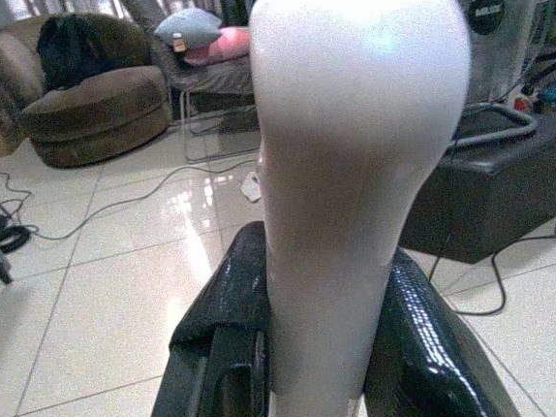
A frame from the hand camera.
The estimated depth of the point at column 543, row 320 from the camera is 0.872m.
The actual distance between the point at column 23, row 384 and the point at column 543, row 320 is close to 1.210m.
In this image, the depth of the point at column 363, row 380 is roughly 0.078m.
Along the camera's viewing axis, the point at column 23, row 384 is 0.934m out.
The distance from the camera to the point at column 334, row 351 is 0.067m.
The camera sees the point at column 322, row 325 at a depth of 0.063m.
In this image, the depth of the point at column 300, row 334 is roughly 0.065m.
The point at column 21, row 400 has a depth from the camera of 0.901m.
